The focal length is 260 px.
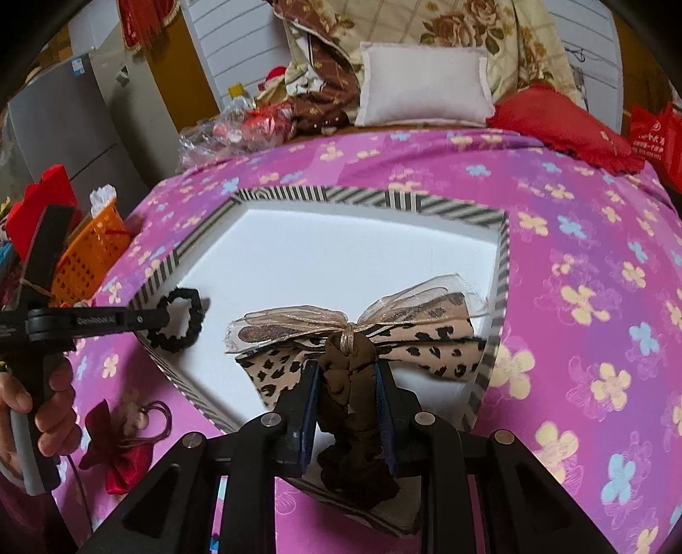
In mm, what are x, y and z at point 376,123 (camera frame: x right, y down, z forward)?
(95, -514, 623)

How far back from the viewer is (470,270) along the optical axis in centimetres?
19.3

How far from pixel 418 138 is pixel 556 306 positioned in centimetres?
37.4

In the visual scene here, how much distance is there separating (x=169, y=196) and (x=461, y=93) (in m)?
0.85

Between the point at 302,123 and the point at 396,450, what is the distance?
0.86 m

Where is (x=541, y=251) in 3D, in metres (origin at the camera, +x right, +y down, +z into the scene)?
(0.185, -0.048, 0.191)

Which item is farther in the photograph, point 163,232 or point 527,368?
point 163,232

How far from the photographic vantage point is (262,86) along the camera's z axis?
0.77 m

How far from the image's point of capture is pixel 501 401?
130 millimetres

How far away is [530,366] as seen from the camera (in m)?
0.14

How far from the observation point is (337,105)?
61.2 cm

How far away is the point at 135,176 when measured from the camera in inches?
36.66

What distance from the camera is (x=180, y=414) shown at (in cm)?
17.1

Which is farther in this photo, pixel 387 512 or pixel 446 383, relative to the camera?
pixel 446 383

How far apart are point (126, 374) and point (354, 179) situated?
0.37 m

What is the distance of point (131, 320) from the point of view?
16.1 centimetres

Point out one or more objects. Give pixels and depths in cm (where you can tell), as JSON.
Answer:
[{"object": "leopard-print bow", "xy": [354, 333], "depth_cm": 13.1}, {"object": "orange basket", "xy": [92, 256]}, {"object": "red flower hair tie", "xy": [124, 443]}]

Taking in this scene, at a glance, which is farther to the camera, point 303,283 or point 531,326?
point 303,283
